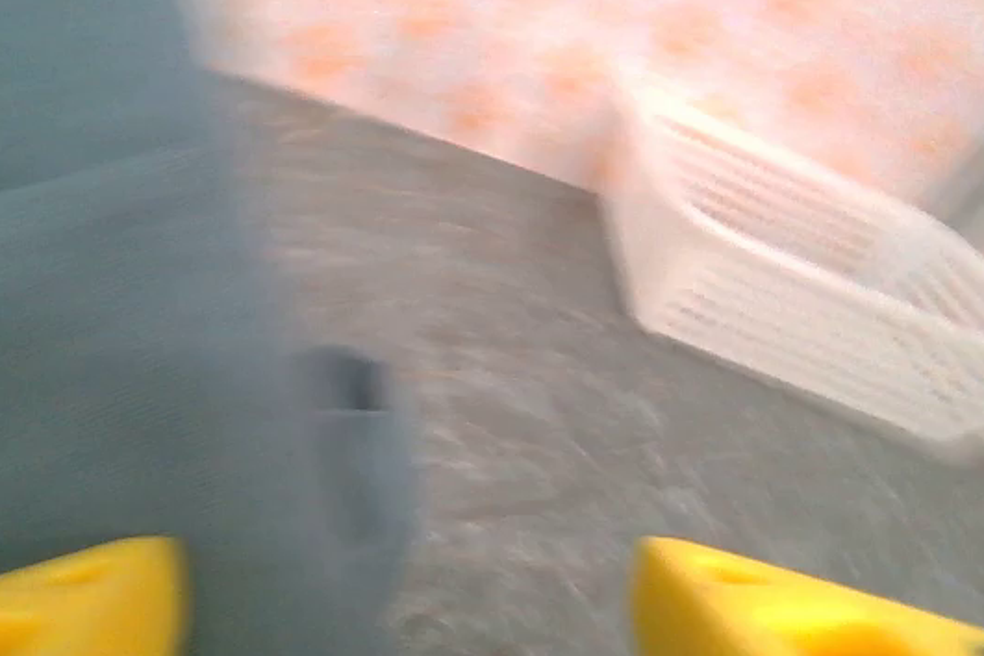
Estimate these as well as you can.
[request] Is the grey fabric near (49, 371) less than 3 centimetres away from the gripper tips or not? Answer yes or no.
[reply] no
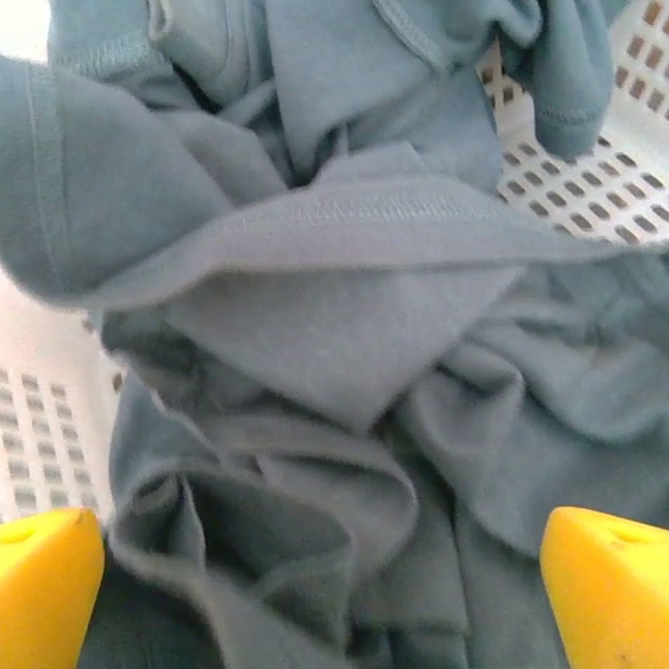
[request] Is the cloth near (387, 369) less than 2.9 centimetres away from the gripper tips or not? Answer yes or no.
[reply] no
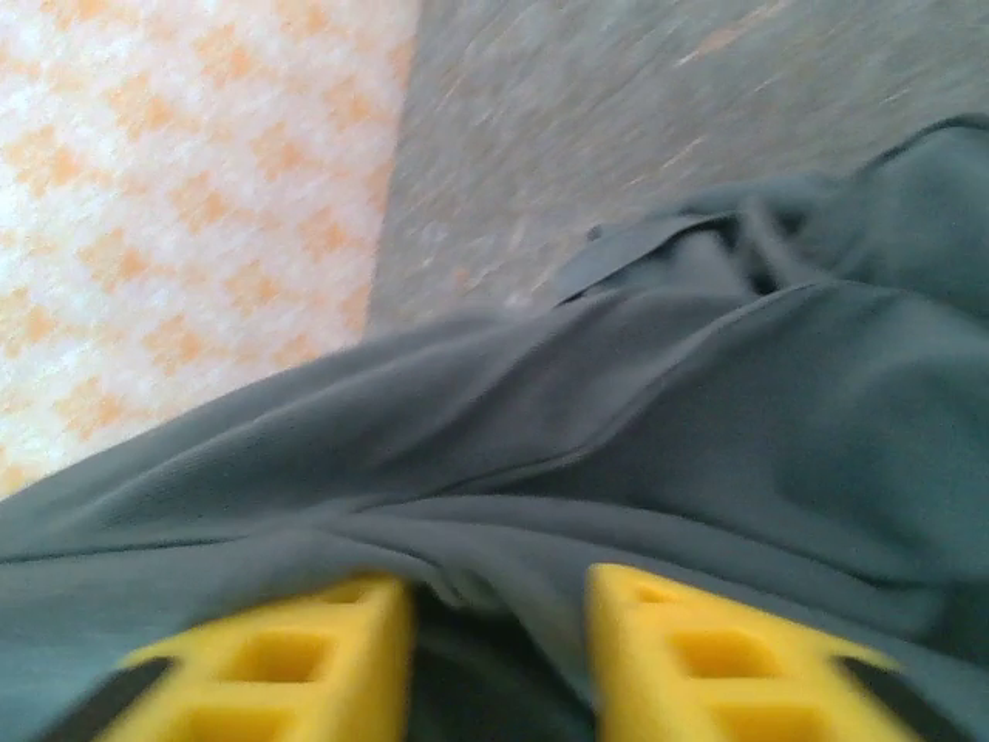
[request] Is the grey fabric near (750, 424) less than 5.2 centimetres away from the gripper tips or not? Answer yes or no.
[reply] no
